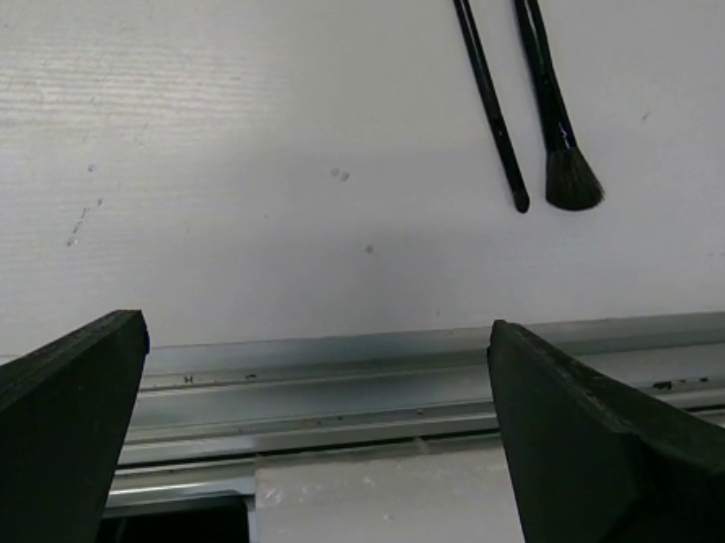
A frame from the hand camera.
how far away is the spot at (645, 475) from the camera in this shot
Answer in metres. 0.075 m
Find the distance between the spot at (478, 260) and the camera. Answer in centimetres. 33.6 cm
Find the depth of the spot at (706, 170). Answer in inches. 13.8 in
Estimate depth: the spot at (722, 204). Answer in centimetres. 35.5 cm
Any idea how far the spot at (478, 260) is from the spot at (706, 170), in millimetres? 135 mm
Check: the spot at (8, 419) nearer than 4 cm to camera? nope
